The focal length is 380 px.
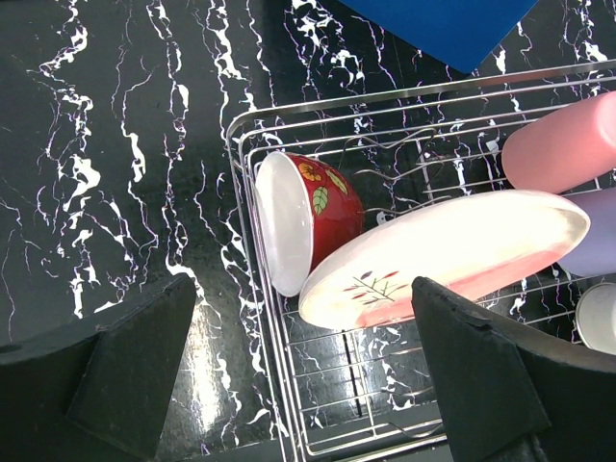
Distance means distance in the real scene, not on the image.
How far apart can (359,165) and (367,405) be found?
0.813ft

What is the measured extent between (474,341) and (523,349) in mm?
20

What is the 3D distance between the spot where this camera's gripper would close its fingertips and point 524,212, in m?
0.14

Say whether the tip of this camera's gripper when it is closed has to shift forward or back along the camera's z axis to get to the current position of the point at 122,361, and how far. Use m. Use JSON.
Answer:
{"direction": "back", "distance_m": 0.059}

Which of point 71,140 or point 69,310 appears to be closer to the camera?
point 69,310

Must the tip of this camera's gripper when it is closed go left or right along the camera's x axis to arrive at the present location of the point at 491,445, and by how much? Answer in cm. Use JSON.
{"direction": "right", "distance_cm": 4.5}

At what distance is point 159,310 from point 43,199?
34.3 centimetres

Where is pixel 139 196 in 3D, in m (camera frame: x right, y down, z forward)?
(-0.173, -0.038, 0.378)

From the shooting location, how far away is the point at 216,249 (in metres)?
0.38

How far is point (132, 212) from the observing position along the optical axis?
37.6 cm

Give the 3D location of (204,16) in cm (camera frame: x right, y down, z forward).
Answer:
(-11.7, -24.2, 41.3)

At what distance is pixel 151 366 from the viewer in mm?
107

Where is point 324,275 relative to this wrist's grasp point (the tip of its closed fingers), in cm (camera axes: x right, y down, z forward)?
(1.1, 0.6, 8.2)

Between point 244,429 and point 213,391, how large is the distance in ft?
0.16

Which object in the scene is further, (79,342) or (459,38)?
(459,38)

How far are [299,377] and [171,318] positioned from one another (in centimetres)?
27.4

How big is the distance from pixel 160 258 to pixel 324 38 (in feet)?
0.99

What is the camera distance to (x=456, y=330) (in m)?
0.11

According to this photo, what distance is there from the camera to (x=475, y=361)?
0.10 meters

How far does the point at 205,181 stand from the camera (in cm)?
38.7

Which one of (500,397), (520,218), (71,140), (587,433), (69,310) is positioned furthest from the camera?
(71,140)

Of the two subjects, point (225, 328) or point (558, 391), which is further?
point (225, 328)

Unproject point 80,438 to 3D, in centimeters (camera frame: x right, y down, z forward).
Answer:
(-4.6, 4.1, 7.4)

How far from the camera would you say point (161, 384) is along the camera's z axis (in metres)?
0.11

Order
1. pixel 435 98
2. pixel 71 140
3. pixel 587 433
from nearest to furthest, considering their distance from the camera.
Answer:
pixel 587 433, pixel 71 140, pixel 435 98

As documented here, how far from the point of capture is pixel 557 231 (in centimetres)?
25.2

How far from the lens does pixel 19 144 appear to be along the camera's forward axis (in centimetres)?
37.4
